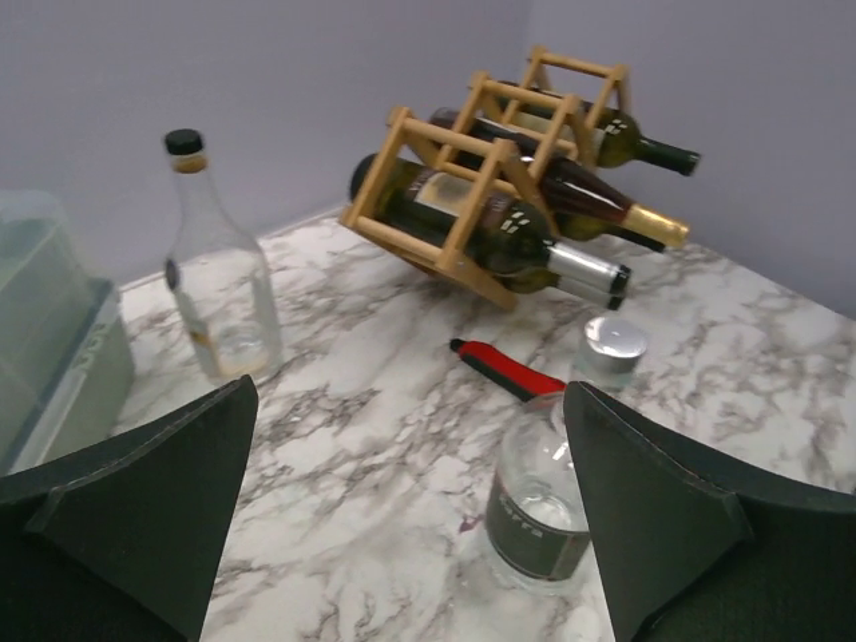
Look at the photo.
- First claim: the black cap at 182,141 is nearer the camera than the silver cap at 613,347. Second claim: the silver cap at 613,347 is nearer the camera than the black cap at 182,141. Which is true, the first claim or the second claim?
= the second claim
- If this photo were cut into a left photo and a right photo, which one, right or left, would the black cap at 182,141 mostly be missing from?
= right
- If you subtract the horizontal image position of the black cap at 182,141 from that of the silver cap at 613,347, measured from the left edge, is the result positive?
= yes
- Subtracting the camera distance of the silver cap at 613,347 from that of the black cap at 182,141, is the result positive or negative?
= positive
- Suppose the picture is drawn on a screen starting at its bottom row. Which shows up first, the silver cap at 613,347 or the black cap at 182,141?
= the silver cap
